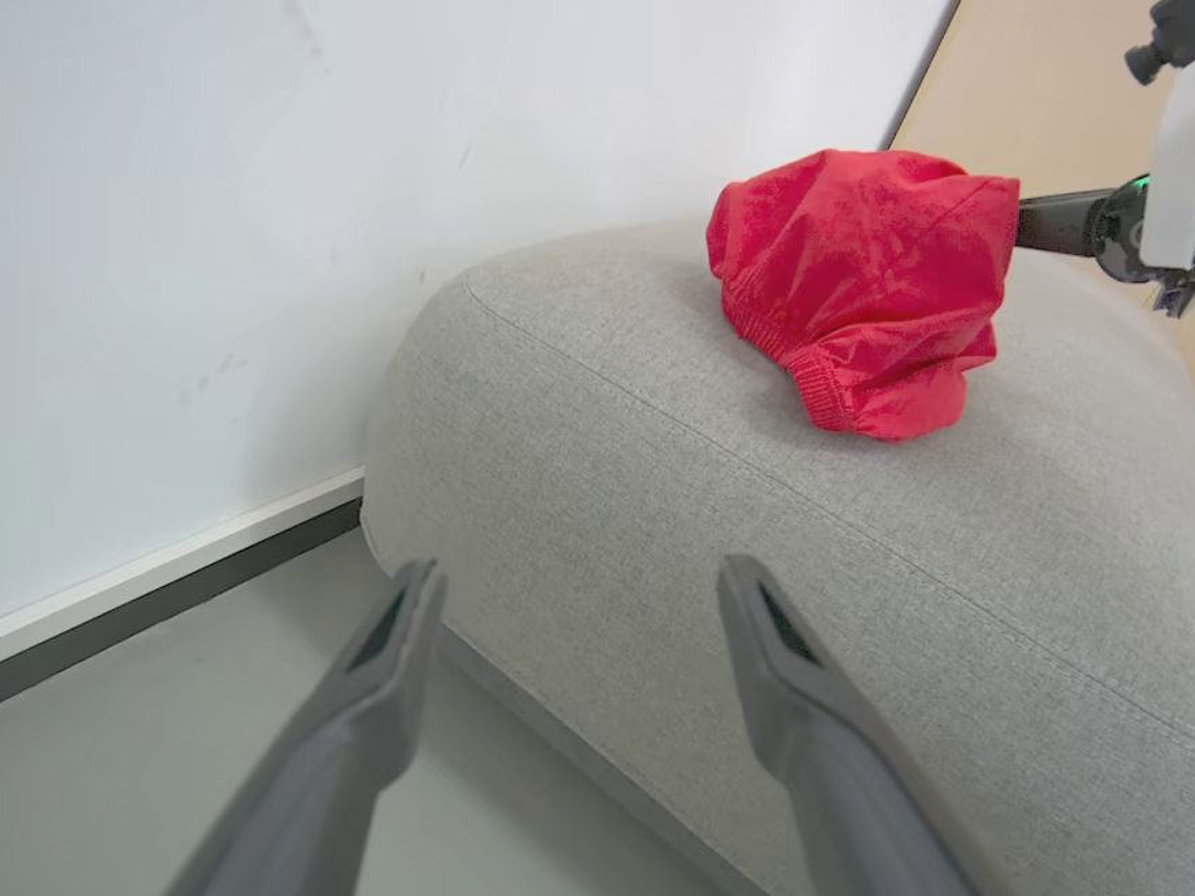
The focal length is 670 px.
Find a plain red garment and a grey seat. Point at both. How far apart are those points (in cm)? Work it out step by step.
Plain red garment: at (869, 290), depth ≈ 32.7 cm
Grey seat: at (924, 589), depth ≈ 30.7 cm
Difference in the image plane ≈ 14.6 cm
Depth difference = 32.7 − 30.7 = 2.0 cm
Distance = √(difference in the image plane² + depth difference²) = √(14.6² + 2.0²) = 14.7 cm
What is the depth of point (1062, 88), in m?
1.159
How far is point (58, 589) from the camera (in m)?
0.454
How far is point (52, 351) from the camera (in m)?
0.368
